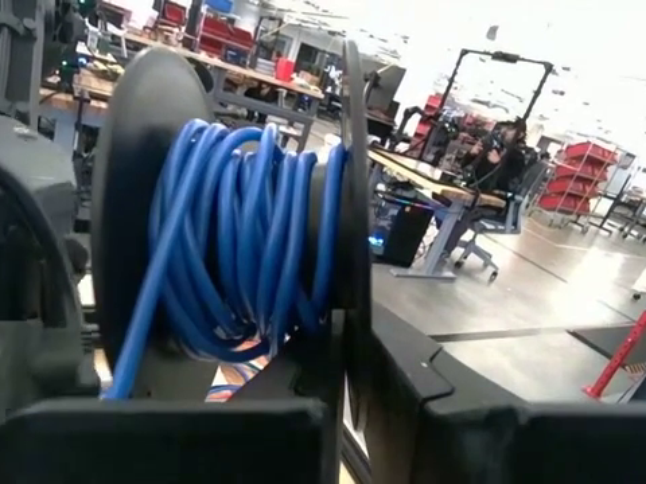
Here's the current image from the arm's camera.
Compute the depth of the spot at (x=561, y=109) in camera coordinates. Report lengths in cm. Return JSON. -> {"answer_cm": 513.1}
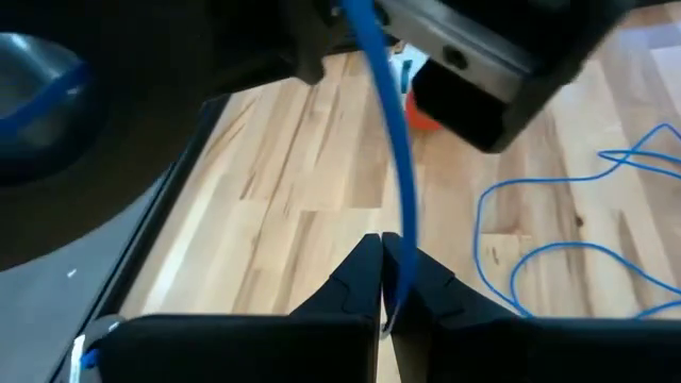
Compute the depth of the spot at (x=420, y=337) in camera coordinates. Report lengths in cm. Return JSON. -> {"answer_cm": 6.6}
